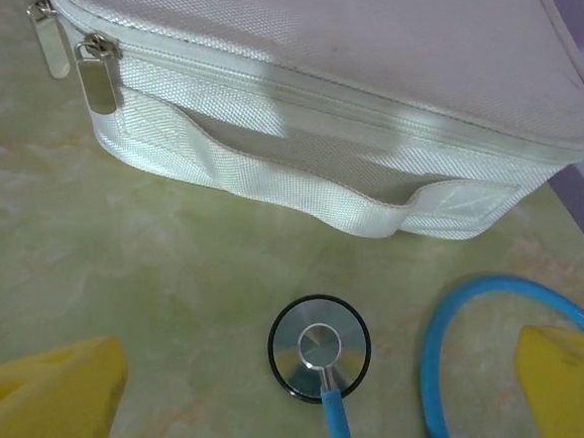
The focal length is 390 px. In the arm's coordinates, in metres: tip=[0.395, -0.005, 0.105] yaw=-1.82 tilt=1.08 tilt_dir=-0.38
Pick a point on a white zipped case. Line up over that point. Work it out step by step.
White zipped case: at (329, 44)
Spot straight below the gripper: (268, 409)
Error right in the image: about 0.006 m
Error up in the image: about 0.118 m
Image right, in the arm's axes = (cos(yaw), sin(yaw)) = (cos(-1.82), sin(-1.82)) = (-0.247, -0.969)
Image up, in the arm's axes = (-sin(yaw), cos(yaw)) = (0.969, -0.247)
Move = error right * image right + error up * image up = 0.006 * (-0.247, -0.969) + 0.118 * (0.969, -0.247) = (0.113, -0.035) m
Target = tip + move = (0.395, -0.005) + (0.113, -0.035) = (0.508, -0.040) m
Distance to move = sqrt(0.113^2 + (-0.035)^2) = 0.118 m
Already lined up (within 0.02 m)? 0.118 >= 0.02, so no
